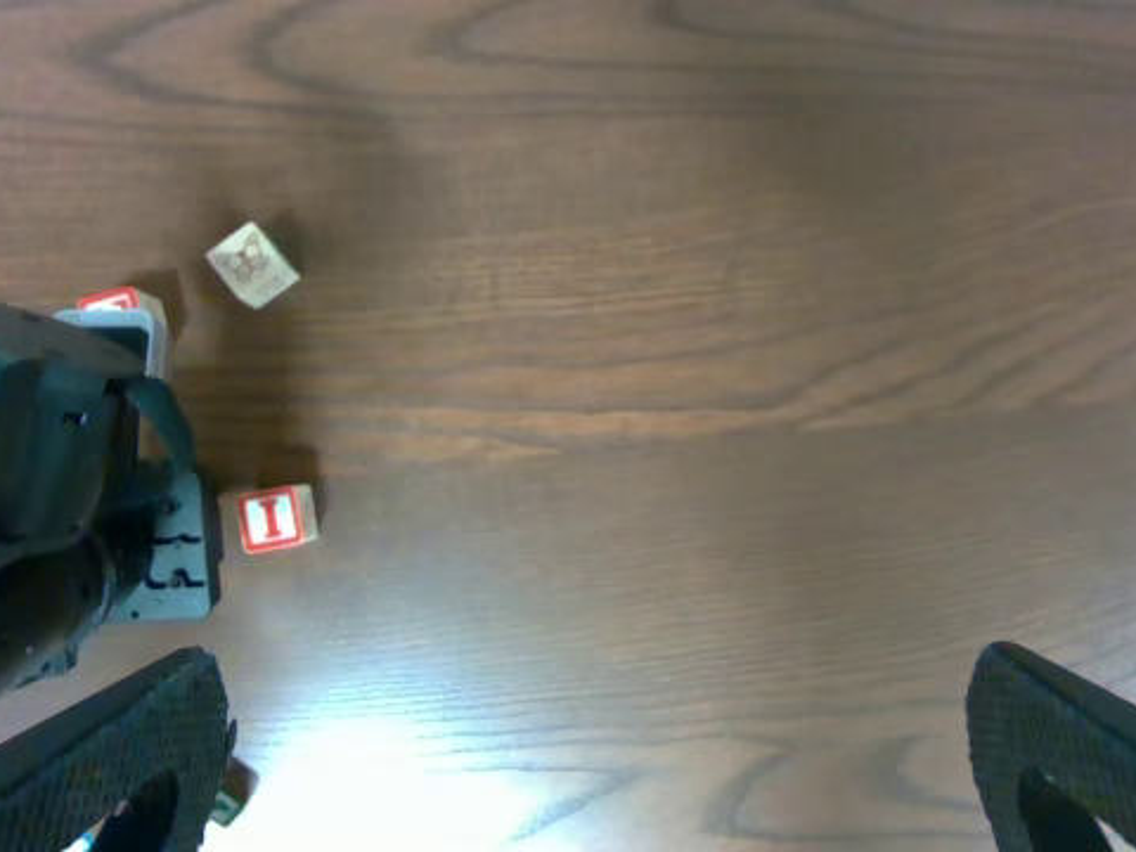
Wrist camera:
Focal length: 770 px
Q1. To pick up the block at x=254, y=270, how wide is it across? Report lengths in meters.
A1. Around 0.03 m.

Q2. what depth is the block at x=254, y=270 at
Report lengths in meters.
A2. Around 0.40 m.

